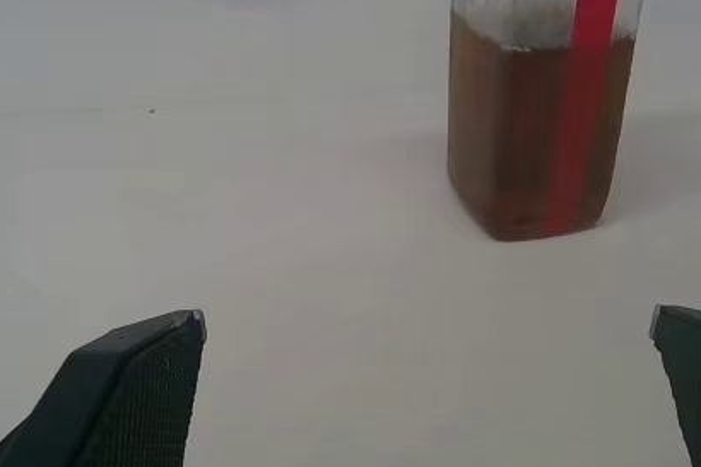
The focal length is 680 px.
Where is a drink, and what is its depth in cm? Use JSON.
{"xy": [506, 91], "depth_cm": 19.6}
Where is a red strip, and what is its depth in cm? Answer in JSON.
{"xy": [571, 141], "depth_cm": 20.2}
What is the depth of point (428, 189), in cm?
24.9
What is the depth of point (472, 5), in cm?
20.3
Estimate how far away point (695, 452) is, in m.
0.090
